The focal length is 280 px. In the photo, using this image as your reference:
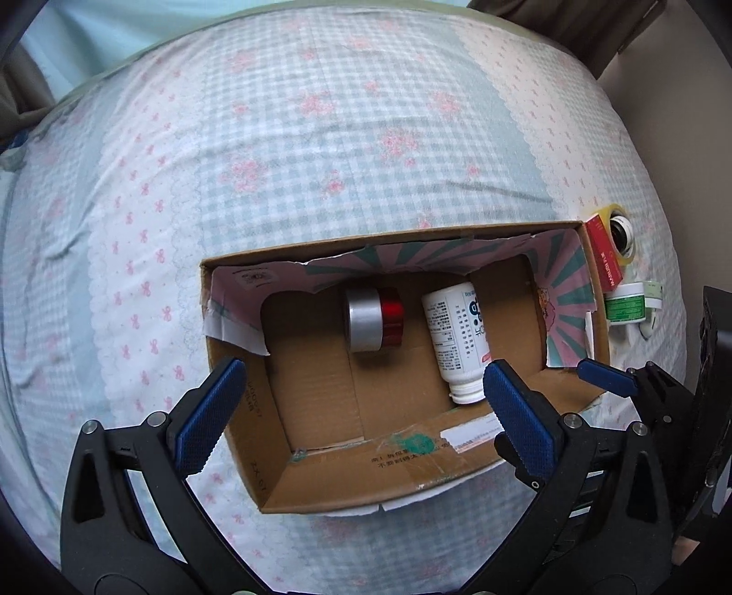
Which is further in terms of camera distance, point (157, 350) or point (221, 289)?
point (157, 350)

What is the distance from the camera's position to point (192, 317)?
0.23 metres

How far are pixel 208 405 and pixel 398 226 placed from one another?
9.05 inches

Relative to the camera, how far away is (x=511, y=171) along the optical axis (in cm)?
30.3

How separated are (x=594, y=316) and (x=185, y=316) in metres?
0.38

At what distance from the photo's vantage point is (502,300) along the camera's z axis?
0.896 ft

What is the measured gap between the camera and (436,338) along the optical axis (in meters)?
0.23

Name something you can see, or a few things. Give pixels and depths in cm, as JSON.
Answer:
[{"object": "open cardboard box", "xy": [366, 485], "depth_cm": 15.3}, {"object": "white bottle", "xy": [457, 338], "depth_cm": 21.9}]

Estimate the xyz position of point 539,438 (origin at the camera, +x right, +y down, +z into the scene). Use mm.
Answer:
(52, 48, 63)

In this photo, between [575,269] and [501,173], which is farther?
[501,173]

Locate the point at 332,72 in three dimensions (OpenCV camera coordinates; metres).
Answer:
(-0.045, -0.270, 0.290)

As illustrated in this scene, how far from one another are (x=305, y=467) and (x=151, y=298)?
21.8cm

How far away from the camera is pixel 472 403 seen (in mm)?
234

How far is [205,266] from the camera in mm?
149

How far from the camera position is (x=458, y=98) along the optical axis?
1.016 ft

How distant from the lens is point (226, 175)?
9.99 inches

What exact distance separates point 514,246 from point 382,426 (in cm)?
20.2

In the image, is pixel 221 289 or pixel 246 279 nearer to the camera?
pixel 221 289
